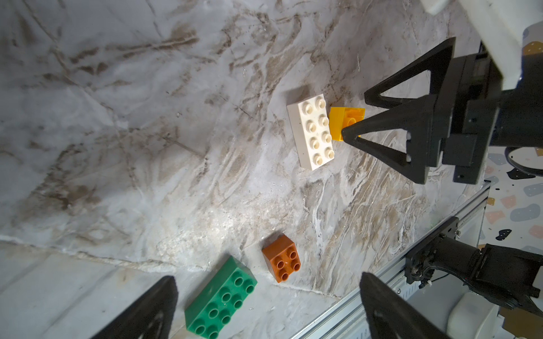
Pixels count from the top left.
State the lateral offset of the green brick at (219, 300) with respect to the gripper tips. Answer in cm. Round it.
4 left
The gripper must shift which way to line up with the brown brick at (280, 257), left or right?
right
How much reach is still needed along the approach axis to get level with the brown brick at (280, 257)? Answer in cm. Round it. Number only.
8
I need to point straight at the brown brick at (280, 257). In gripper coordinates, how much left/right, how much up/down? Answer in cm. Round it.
1 right / 7 down
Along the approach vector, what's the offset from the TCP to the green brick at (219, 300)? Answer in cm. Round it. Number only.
5
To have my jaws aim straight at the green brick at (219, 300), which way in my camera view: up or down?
down
